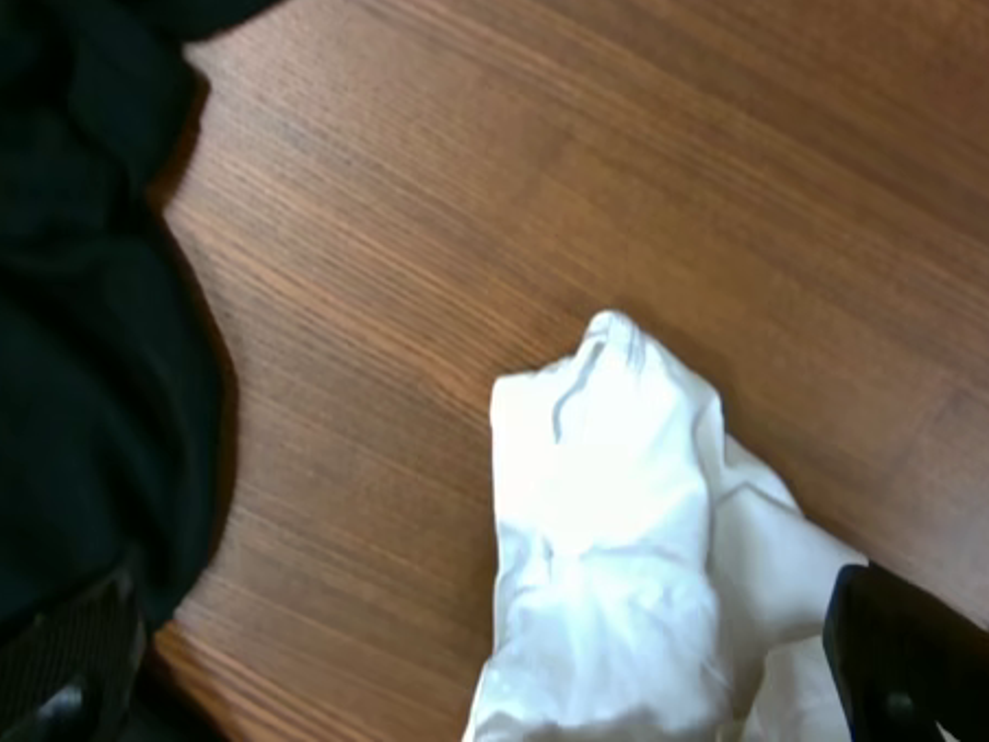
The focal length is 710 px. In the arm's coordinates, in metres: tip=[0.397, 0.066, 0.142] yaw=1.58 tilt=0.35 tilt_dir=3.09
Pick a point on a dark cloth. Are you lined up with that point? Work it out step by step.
Dark cloth: at (9, 395)
Going straight down, the gripper lands at: (475, 399)
Offset right in the image ~ -0.151 m
Offset up in the image ~ 0.002 m
Image right, in the arm's axes = (cos(yaw), sin(yaw)) = (cos(1.58), sin(1.58)) = (-0.009, 1.000)
Image up, in the arm's axes = (-sin(yaw), cos(yaw)) = (-1.000, -0.009)
Move = offset right * image right + offset up * image up = -0.151 * (-0.009, 1.000) + 0.002 * (-1.000, -0.009) = (-0.001, -0.151) m
Target = tip + move = (0.397, 0.066) + (-0.001, -0.151) = (0.396, -0.085) m
Distance to move = sqrt((-0.001)**2 + (-0.151)**2) = 0.151 m
Lined up (within 0.02 m)? 0.151 >= 0.02, so no
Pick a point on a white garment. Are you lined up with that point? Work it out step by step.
White garment: at (670, 565)
Going straight down, the gripper lands at: (475, 399)
Offset right in the image ~ 0.061 m
Offset up in the image ~ -0.047 m
Image right, in the arm's axes = (cos(yaw), sin(yaw)) = (cos(1.58), sin(1.58)) = (-0.009, 1.000)
Image up, in the arm's axes = (-sin(yaw), cos(yaw)) = (-1.000, -0.009)
Move = offset right * image right + offset up * image up = 0.061 * (-0.009, 1.000) + (-0.047) * (-1.000, -0.009) = (0.046, 0.061) m
Target = tip + move = (0.397, 0.066) + (0.046, 0.061) = (0.443, 0.127) m
Distance to move = sqrt(0.046**2 + 0.061**2) = 0.076 m
Lined up (within 0.02 m)? 0.076 >= 0.02, so no
